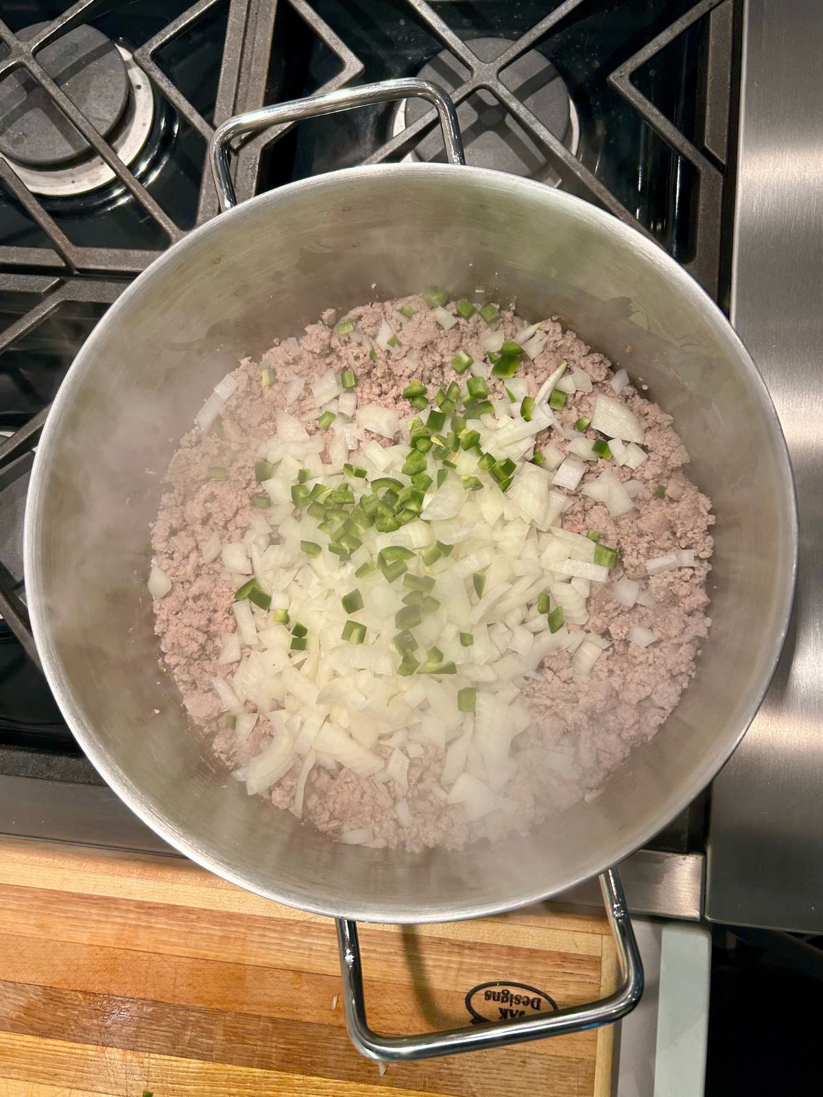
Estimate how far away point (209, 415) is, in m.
0.47
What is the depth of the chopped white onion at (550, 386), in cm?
45.6
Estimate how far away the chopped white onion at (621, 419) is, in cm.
45.4
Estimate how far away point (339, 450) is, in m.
0.47
